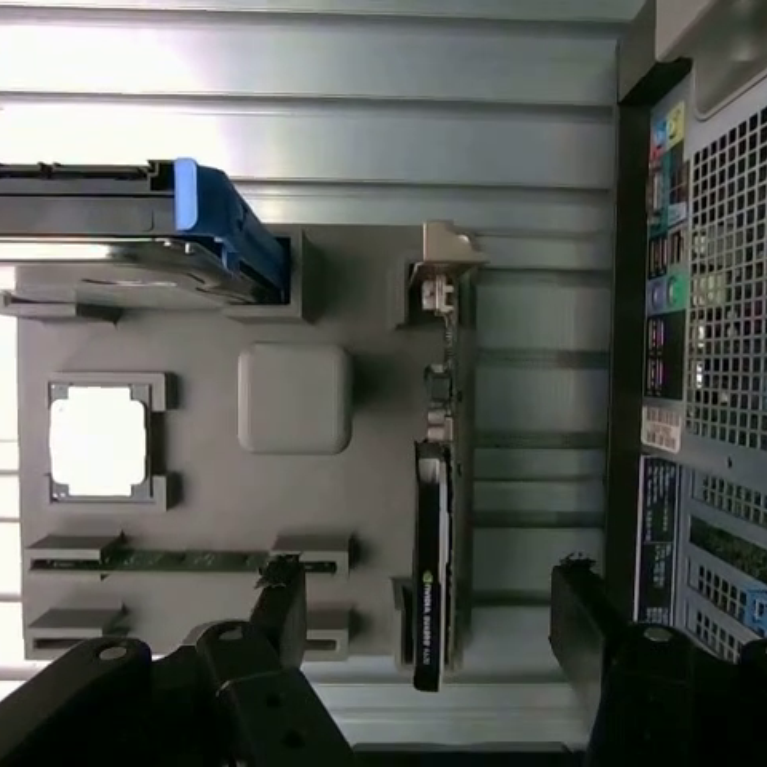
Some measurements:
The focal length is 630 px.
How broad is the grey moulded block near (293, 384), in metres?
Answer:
Around 0.029m, I'd say.
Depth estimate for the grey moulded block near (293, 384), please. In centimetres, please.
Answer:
It's about 16.0cm away.
